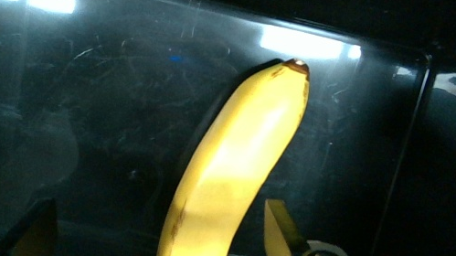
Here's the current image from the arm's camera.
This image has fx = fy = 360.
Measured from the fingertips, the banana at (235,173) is 4.1 cm away.
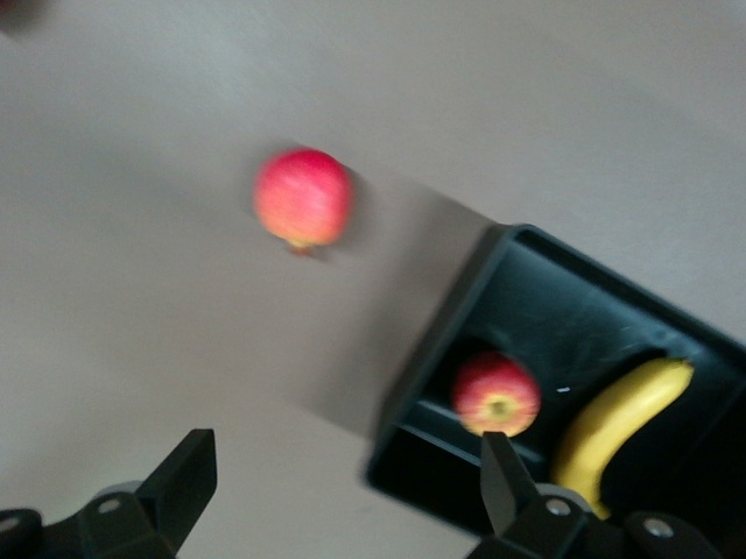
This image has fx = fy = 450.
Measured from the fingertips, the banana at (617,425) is 33.9 cm away.
